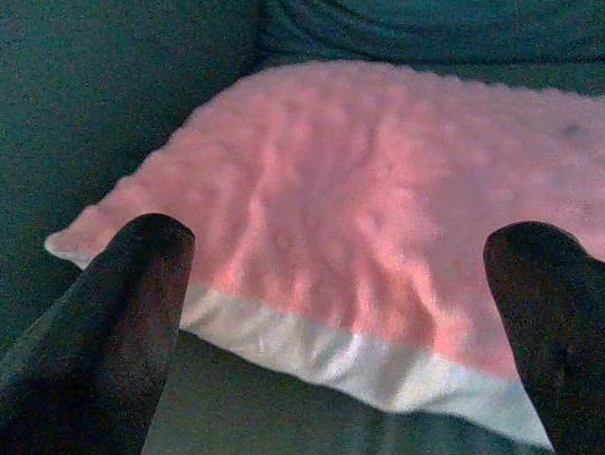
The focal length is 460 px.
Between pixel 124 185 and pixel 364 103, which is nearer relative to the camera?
pixel 124 185

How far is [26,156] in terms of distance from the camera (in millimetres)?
214

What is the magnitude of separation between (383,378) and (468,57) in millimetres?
399

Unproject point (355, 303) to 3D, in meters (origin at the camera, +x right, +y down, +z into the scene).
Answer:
(0.020, 0.029, 0.172)

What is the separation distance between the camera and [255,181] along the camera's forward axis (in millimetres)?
204

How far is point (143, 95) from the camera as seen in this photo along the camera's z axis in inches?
11.24

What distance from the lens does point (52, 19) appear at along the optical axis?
260 millimetres

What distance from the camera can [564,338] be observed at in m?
0.072

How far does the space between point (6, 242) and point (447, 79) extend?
0.262 meters

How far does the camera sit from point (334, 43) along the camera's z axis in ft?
1.577

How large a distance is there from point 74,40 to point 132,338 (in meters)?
0.253

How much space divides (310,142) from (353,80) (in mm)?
68

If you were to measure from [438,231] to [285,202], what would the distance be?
0.066m

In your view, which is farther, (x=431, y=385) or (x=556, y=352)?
(x=431, y=385)

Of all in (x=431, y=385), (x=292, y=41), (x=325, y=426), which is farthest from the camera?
(x=292, y=41)

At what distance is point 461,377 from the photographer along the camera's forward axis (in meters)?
0.160

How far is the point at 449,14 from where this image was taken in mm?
443

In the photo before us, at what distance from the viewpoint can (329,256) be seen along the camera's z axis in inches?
7.29

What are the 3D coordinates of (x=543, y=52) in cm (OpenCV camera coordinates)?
(24.9, -18.0, 45.8)

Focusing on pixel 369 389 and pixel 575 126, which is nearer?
pixel 369 389

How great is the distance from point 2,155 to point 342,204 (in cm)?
15.6

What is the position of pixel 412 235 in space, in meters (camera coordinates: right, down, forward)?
(0.044, 0.004, 0.184)

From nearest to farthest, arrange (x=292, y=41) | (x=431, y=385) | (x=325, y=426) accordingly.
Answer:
(x=431, y=385) → (x=325, y=426) → (x=292, y=41)
